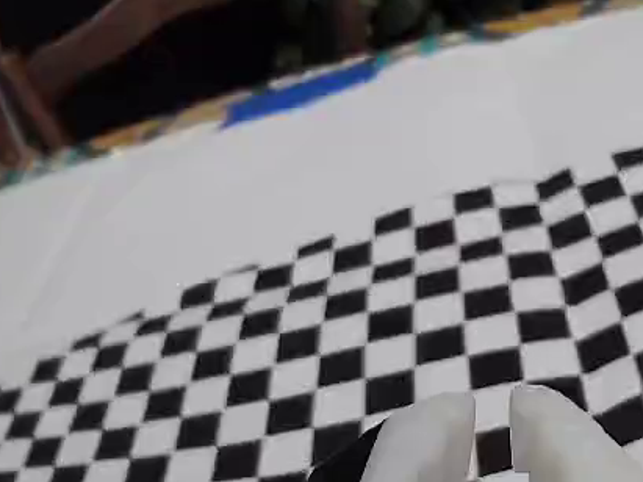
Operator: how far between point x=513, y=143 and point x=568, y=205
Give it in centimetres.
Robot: 7.5 centimetres
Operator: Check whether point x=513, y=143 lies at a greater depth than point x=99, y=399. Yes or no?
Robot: yes
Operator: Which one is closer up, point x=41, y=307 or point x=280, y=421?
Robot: point x=280, y=421
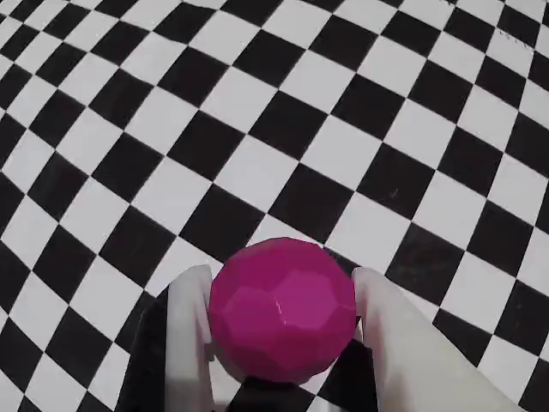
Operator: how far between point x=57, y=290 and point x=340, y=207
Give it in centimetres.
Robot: 9.7 centimetres
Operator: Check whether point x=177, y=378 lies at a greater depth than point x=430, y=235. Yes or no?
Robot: no
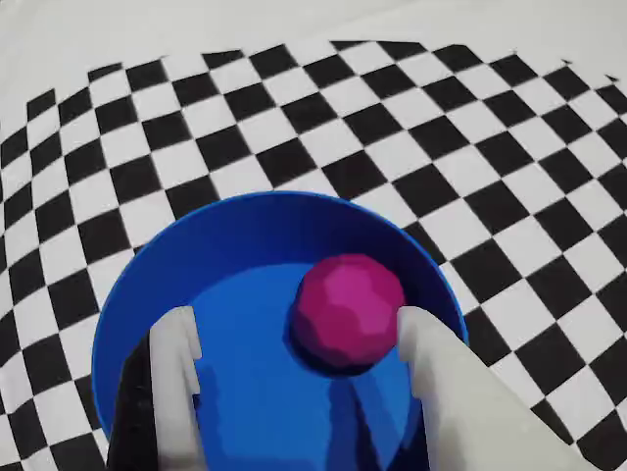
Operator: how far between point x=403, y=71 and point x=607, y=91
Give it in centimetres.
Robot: 10.6 centimetres
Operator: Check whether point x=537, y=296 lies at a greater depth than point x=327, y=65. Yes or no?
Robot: no
